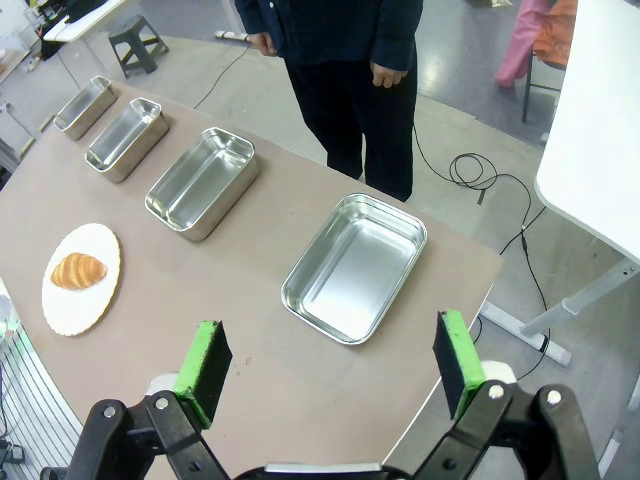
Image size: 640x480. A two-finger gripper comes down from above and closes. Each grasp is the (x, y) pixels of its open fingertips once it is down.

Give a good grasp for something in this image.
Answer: [[290, 261], [349, 242]]

